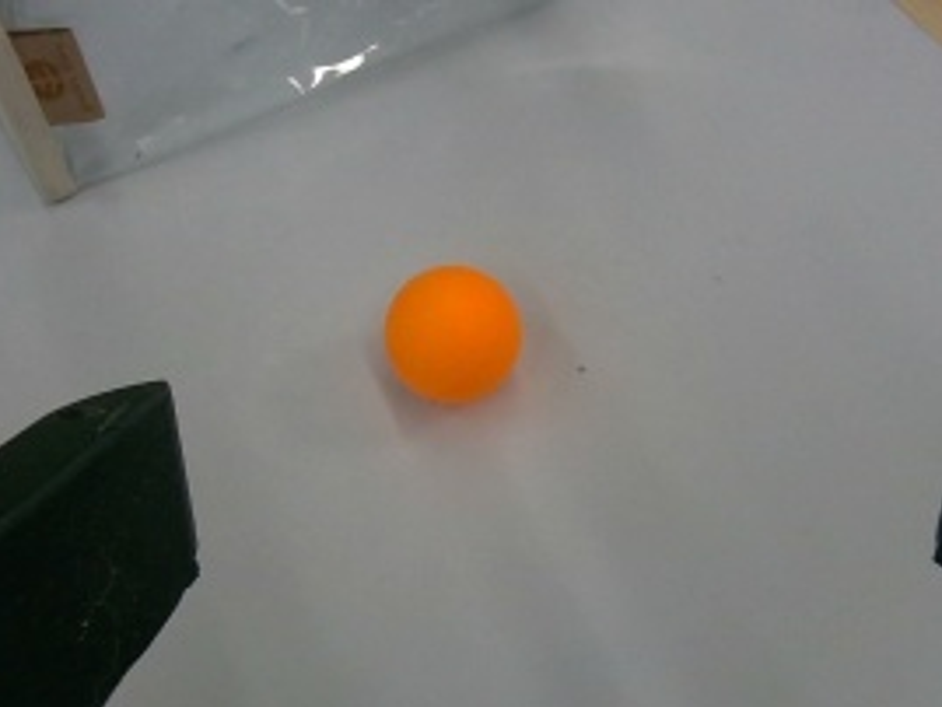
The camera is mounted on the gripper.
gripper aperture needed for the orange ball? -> roughly 3.9 cm
